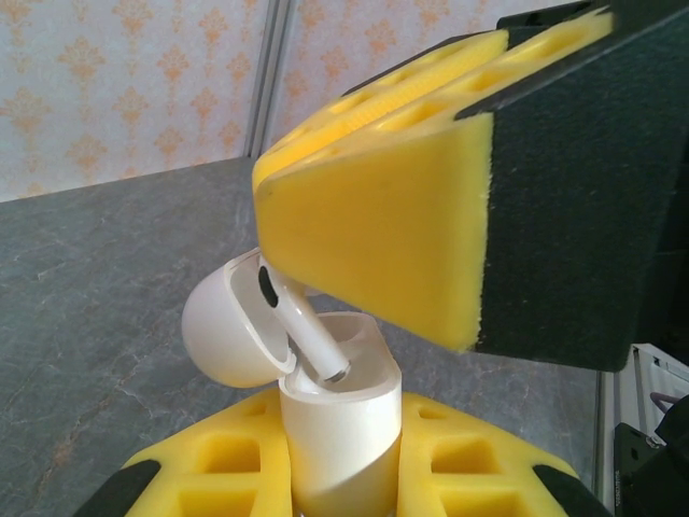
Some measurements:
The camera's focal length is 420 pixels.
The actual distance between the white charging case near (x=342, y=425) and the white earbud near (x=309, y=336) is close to 1.6 cm.
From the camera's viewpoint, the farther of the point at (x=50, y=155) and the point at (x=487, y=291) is the point at (x=50, y=155).
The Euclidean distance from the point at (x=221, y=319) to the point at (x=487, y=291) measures 3.8 cm.
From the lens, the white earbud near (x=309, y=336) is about 7.2 cm away.
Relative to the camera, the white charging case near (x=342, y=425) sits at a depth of 6.3 cm.
